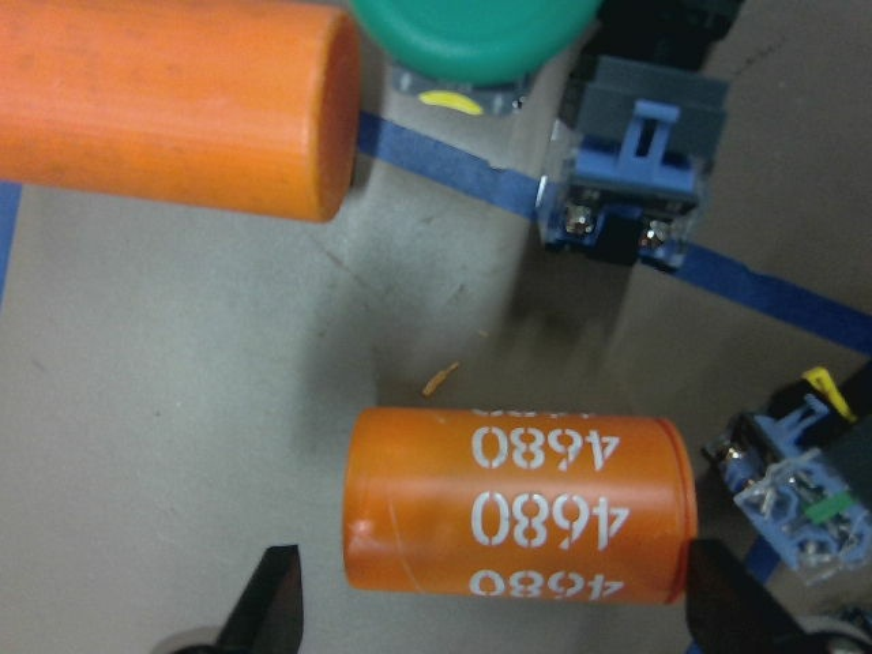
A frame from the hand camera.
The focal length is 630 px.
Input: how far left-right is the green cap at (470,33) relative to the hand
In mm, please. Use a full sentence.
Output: The off-center distance of the green cap at (470,33) from the gripper centerline is 8 mm left.
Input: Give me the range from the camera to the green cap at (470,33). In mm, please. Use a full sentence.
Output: From the viewpoint of this photo, the green cap at (470,33) is 84 mm away.
